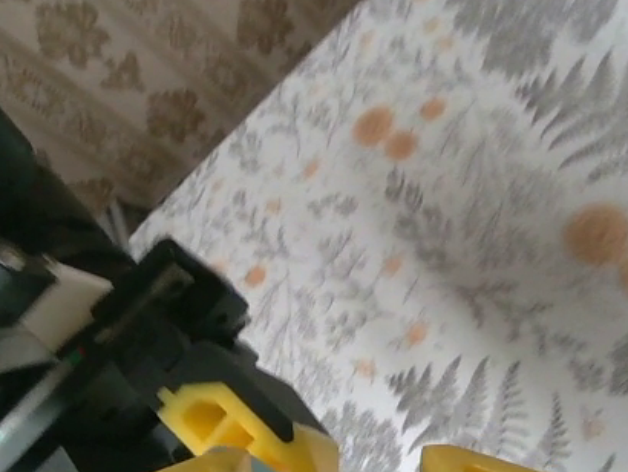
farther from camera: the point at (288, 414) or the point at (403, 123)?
the point at (403, 123)
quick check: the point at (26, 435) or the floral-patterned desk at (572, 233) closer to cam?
the point at (26, 435)
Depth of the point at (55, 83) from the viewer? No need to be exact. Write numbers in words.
sixty centimetres
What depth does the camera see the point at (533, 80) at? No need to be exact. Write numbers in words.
forty-four centimetres
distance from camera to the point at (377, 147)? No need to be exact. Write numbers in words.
fifty centimetres
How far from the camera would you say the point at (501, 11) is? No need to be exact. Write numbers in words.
forty-nine centimetres
